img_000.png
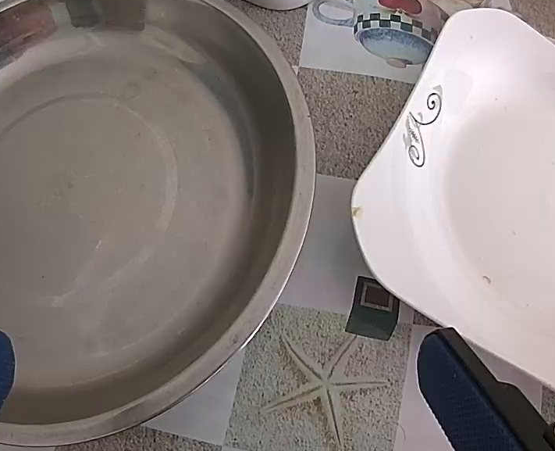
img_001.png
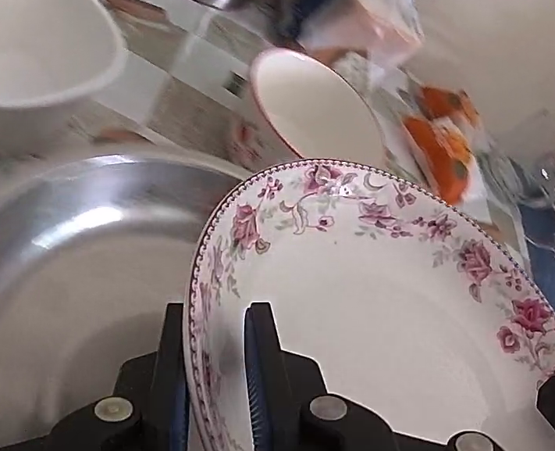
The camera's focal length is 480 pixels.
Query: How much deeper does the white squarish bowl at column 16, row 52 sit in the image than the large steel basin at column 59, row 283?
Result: roughly 7.6 cm
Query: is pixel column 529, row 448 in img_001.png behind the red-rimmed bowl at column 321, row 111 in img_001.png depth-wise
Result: no
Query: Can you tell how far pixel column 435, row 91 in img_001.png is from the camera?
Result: roughly 55.0 cm
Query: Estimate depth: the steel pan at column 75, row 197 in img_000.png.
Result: roughly 21.0 cm
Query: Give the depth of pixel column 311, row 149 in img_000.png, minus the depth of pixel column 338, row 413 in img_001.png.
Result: 10.3 cm
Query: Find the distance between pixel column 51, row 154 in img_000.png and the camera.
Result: roughly 21.8 cm
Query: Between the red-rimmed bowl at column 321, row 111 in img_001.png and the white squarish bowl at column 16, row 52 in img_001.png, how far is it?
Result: roughly 22.5 cm
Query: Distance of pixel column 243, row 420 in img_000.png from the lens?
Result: roughly 17.5 cm
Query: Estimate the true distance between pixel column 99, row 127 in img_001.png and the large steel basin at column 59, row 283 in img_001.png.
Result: roughly 13.0 cm
